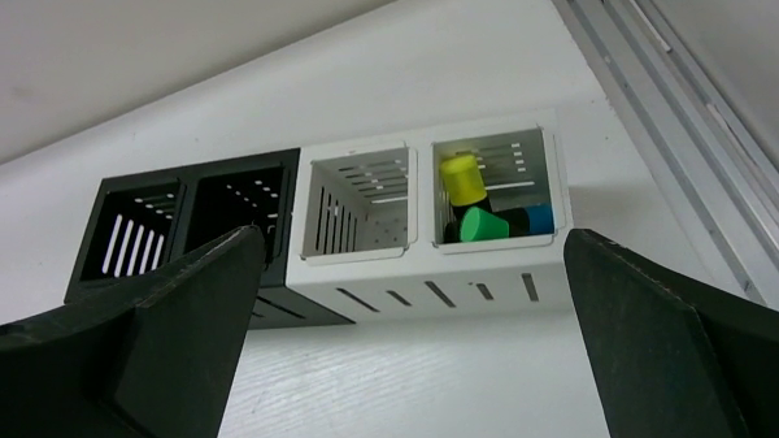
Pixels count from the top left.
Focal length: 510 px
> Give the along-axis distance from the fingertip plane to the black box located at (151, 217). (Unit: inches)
roughly 7.1 inches
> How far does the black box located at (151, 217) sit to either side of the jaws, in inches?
left 9.2 inches
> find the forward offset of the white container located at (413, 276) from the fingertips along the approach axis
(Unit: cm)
roughly 7.4 centimetres
